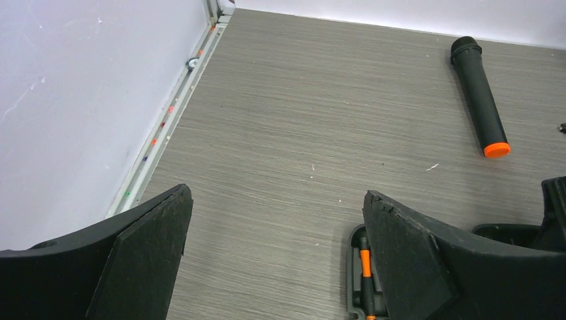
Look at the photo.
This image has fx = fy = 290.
sideways offset the orange screwdriver at (368,300) vs gripper
Use millimetres. A rough figure will do.

Measured left/right from the fingertips, the orange screwdriver at (368,300) sits 103 mm right.

how far forward must the claw go to be level with the orange screwdriver at (368,300)
Use millimetres. A rough figure will do.

The remaining forward travel before the fingers are even with the orange screwdriver at (368,300) is 7 mm.

